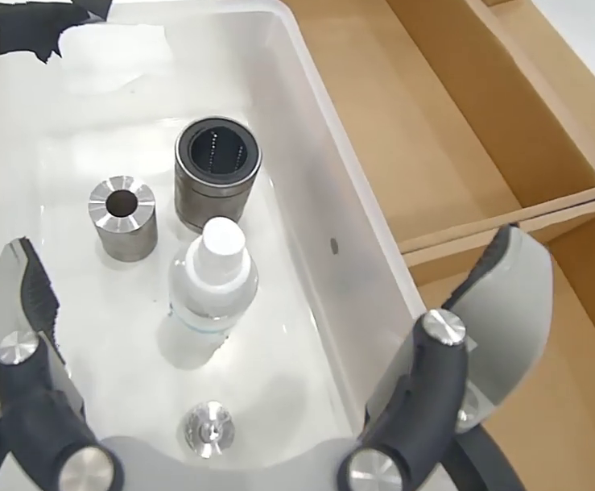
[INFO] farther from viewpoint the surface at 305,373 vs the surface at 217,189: The surface at 305,373
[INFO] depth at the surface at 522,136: 33.9 centimeters
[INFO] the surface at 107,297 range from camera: 23.5 centimeters
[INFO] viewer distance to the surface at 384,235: 19.2 centimeters
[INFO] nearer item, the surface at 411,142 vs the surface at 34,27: The surface at 34,27
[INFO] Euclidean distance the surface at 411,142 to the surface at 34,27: 29.9 centimeters
